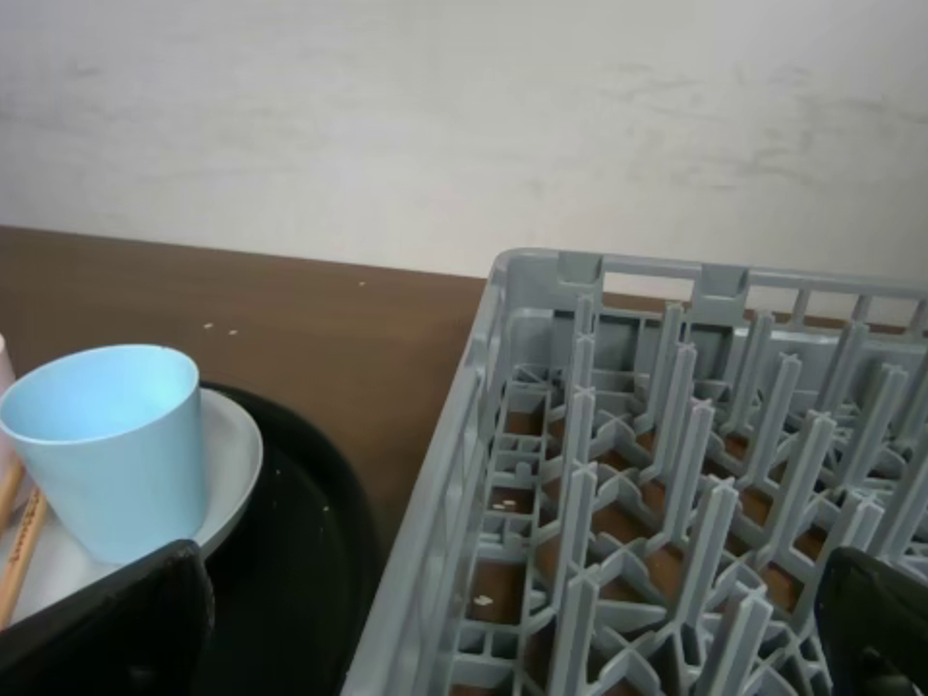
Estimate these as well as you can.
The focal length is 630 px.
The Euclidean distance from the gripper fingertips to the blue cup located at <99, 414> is 11.4 in.
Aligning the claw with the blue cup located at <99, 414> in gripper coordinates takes 7.9 in left and 3.4 in down.
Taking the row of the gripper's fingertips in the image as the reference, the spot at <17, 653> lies below it.
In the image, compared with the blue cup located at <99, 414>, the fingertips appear lower.
